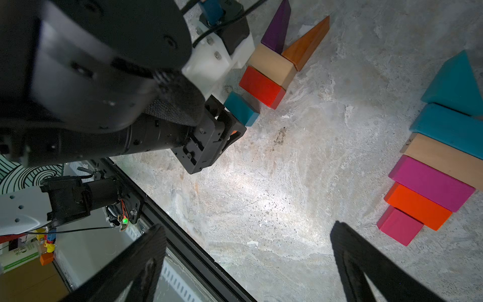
(1) How far must the fingertips go to be at the pink block near (396, 223)?
A) 4.4 cm
B) 19.8 cm
C) 9.3 cm
Solution: B
(2) How long is a straight line from the fingertips to the beige block near (277, 68)?
A) 20.1 cm
B) 10.7 cm
Solution: A
(3) Figure out whether the orange cube near (403, 198) lies left or right of the hand.
A) left
B) right
Solution: B
